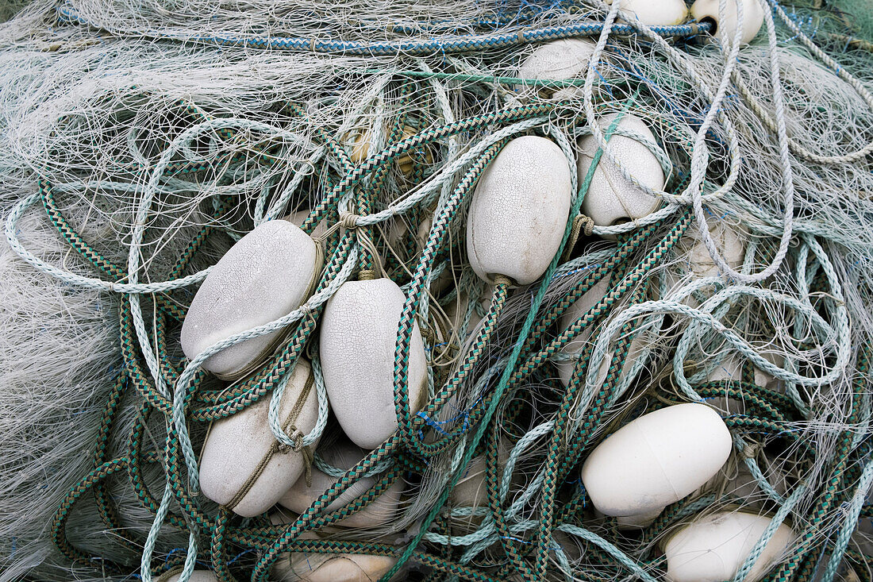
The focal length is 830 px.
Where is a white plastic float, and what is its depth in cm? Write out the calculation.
Position in the image: (367, 359)
Edge pixels: (364, 280), (373, 449)
Apparent size = √((373 − 364)² + (449 − 280)²) = 169 px
Actual size ≈ 14.0 cm
Distance = focal length × actual size / apparent size = 830 × 14.0 / 169 = 68.8 cm
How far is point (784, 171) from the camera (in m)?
0.785
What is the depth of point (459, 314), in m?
0.786
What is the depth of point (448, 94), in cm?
83.4
